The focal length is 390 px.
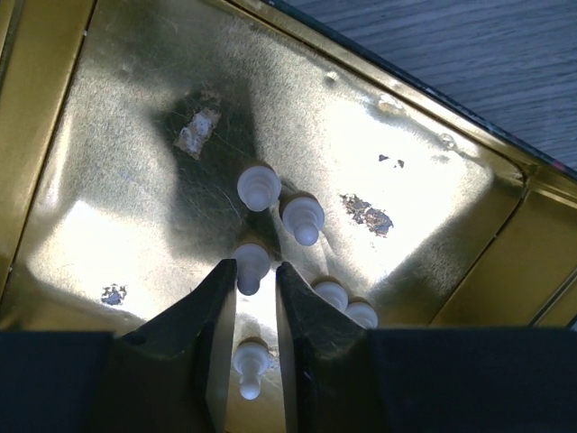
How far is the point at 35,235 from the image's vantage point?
0.151 meters

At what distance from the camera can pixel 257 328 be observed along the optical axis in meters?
0.169

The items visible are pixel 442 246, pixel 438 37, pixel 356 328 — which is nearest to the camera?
pixel 356 328

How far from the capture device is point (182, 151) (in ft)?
0.469

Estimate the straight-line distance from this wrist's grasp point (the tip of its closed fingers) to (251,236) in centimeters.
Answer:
1.4

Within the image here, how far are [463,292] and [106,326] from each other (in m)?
0.152

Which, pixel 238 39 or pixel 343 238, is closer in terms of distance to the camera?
pixel 238 39

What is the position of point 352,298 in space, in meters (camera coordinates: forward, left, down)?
(0.166, -0.027, 0.034)

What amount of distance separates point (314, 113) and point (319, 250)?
0.054 metres

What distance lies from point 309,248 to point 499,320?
7.1 centimetres

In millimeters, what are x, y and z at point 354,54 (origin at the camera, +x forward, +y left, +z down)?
(136, -23, -56)

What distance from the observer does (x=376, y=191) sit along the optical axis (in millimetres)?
152

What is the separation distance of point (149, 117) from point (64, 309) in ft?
0.305

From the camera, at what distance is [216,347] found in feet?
0.276

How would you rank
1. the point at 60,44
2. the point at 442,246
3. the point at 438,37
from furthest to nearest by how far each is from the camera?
the point at 442,246, the point at 438,37, the point at 60,44

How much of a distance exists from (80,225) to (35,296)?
1.63 inches

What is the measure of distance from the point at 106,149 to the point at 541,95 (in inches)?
6.32

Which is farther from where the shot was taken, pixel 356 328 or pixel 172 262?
pixel 172 262

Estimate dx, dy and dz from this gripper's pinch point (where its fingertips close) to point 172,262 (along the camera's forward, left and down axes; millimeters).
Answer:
(9, 34, -1)

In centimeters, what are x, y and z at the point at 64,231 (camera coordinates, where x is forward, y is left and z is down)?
(15.1, 9.0, 0.6)

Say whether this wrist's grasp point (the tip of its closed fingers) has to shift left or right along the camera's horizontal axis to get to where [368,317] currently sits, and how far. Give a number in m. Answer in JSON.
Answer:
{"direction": "right", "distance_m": 0.046}

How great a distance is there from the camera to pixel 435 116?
0.144 m

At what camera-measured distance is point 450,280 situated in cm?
16.5

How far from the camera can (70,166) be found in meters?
0.142

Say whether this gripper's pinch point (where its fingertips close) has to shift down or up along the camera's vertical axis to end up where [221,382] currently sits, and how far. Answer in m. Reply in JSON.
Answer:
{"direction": "down", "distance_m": 0.021}

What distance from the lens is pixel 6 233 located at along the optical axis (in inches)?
5.40
